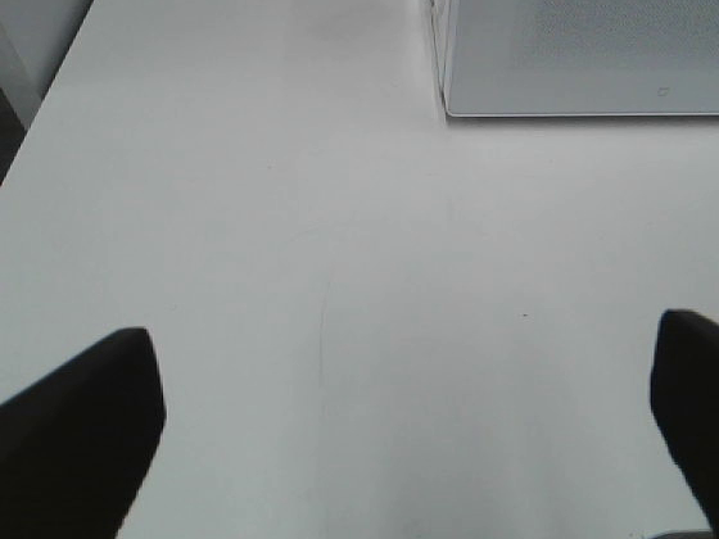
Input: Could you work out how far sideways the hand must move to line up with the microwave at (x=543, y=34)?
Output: Right: 11.1 centimetres
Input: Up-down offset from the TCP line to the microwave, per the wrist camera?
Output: Up: 4.2 centimetres
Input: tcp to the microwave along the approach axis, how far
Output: Around 41.6 centimetres
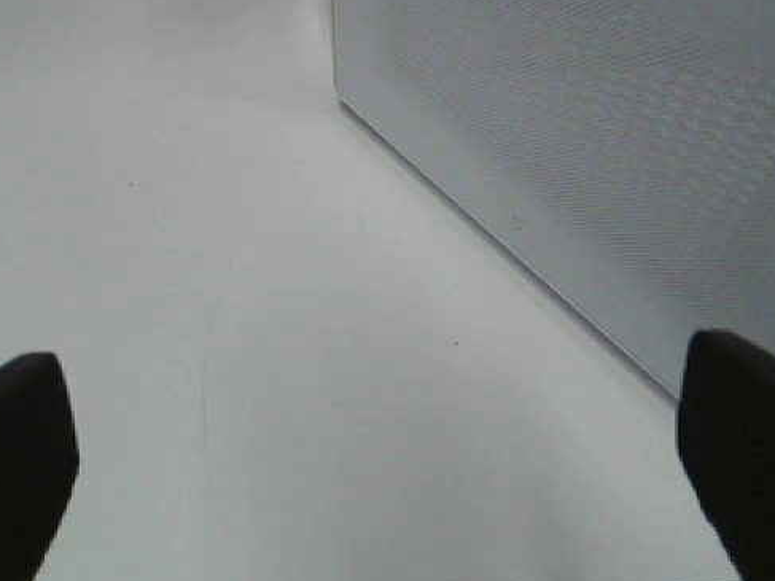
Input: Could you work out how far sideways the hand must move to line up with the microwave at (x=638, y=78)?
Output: Right: 11.0 centimetres
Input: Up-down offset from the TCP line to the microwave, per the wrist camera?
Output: Up: 1.8 centimetres
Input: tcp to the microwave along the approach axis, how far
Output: Around 22.2 centimetres
